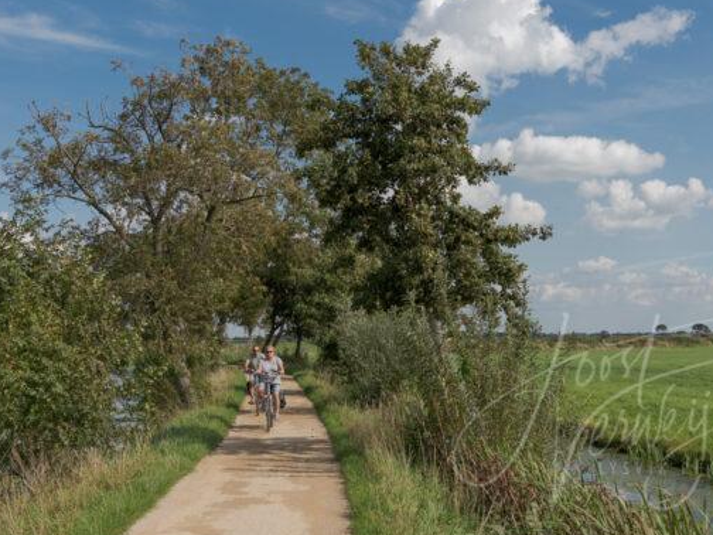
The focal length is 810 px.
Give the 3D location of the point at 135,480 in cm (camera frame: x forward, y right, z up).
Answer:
(1268, -337, -326)

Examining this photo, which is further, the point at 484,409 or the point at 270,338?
the point at 270,338

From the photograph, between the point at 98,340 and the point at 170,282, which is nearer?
the point at 98,340

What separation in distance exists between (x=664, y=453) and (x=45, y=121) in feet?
69.0

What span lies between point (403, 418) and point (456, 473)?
12.8 feet

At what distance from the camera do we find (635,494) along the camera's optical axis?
12.6 metres

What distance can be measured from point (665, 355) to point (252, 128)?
5658cm

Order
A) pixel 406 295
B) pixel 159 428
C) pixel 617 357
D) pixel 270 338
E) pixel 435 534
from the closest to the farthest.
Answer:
pixel 435 534 → pixel 617 357 → pixel 406 295 → pixel 159 428 → pixel 270 338

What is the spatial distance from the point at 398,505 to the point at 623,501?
3017 mm

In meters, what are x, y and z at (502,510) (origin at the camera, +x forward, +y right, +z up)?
(9.70, 1.77, -2.93)

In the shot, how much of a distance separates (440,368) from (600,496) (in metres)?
5.10

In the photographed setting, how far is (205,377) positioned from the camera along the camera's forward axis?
32127 millimetres

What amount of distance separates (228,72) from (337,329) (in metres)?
11.9

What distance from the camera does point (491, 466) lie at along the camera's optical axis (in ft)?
33.7

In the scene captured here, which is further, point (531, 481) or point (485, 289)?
point (485, 289)

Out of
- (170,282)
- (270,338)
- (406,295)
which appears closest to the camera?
(406,295)

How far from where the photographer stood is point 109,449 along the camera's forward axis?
1595 centimetres

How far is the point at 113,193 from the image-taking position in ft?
89.9

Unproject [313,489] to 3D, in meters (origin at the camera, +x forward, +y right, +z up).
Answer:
(12.80, -0.67, -3.47)

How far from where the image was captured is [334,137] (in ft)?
57.6

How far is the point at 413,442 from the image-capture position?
13.8m

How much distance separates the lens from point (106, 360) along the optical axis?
54.3 ft

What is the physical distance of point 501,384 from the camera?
460 inches
